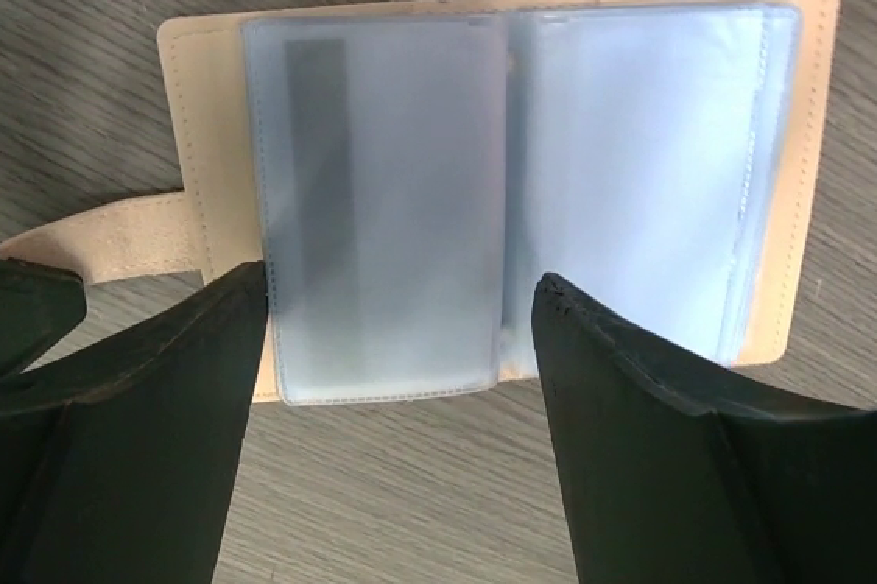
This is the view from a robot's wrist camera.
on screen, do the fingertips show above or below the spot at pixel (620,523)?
above
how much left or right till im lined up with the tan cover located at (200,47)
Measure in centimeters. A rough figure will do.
5 cm left
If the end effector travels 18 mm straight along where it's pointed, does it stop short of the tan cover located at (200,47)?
yep
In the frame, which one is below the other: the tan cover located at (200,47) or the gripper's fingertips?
the gripper's fingertips
